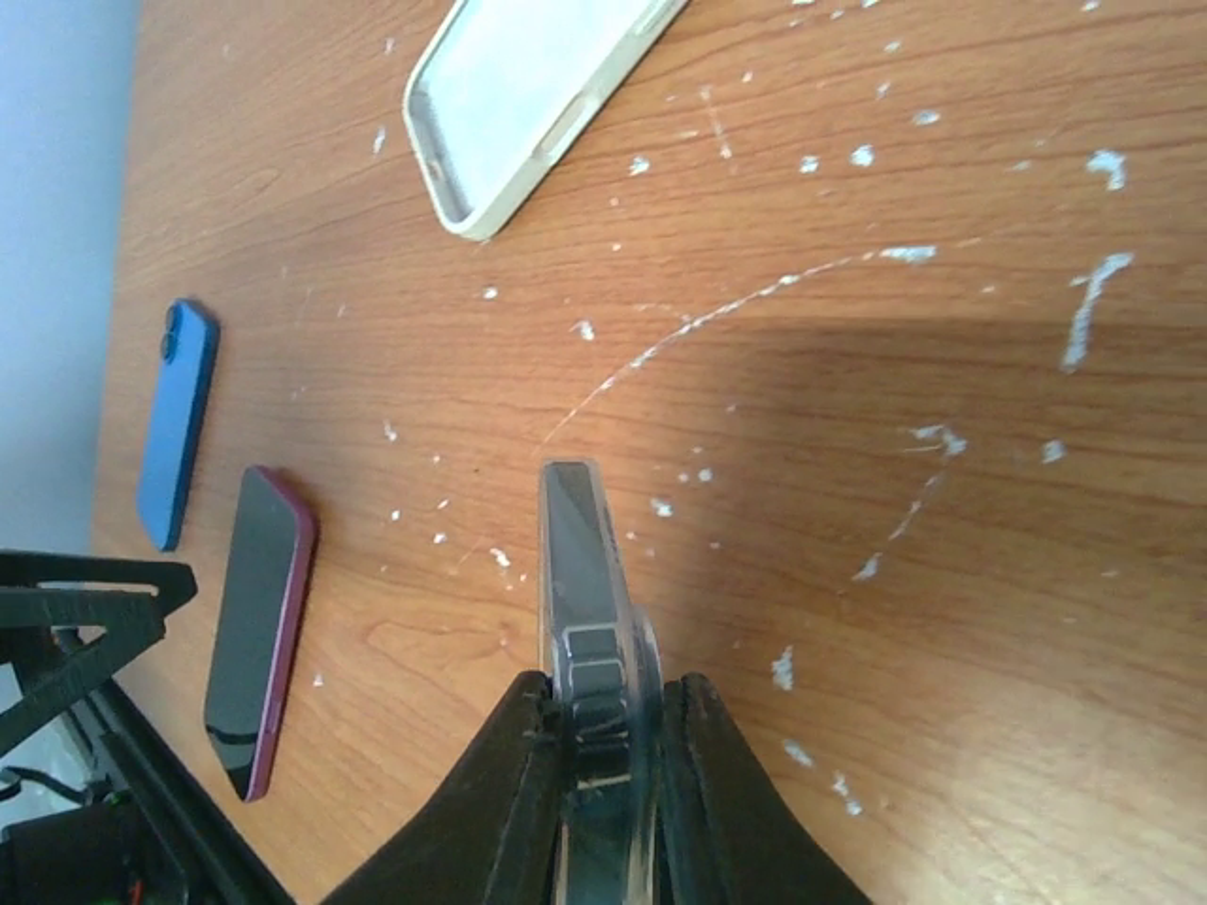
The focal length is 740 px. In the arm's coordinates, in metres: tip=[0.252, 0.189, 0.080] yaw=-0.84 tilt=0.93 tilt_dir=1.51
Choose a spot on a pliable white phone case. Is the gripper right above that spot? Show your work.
Pliable white phone case: at (513, 76)
Where the gripper would land: (865, 641)
Gap right in the picture ≈ -0.103 m
Gap up in the picture ≈ 0.166 m
Picture right, in the arm's axes = (cos(yaw), sin(yaw)) = (cos(-0.84), sin(-0.84)) = (0.667, -0.745)
Picture up, in the arm's axes = (-sin(yaw), cos(yaw)) = (0.745, 0.667)
Move = gap right × picture right + gap up × picture up = -0.103 × (0.667, -0.745) + 0.166 × (0.745, 0.667) = (0.055, 0.187) m
Target = tip + move = (0.252, 0.189) + (0.055, 0.187) = (0.307, 0.376) m
Distance to move = √(0.055² + 0.187²) = 0.195 m
Lined up (within 0.02 m)? 0.195 ≥ 0.02, so no
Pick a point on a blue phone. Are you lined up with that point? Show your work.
Blue phone: at (191, 334)
Where the gripper would land: (865, 641)
Gap right in the picture ≈ -0.392 m
Gap up in the picture ≈ 0.139 m
Picture right, in the arm's axes = (cos(yaw), sin(yaw)) = (cos(-0.84), sin(-0.84)) = (0.667, -0.745)
Picture up, in the arm's axes = (-sin(yaw), cos(yaw)) = (0.745, 0.667)
Move = gap right × picture right + gap up × picture up = -0.392 × (0.667, -0.745) + 0.139 × (0.745, 0.667) = (-0.158, 0.385) m
Target = tip + move = (0.252, 0.189) + (-0.158, 0.385) = (0.094, 0.574) m
Distance to move = √((-0.158)² + 0.385²) = 0.416 m
Lined up (within 0.02 m)? 0.416 ≥ 0.02, so no
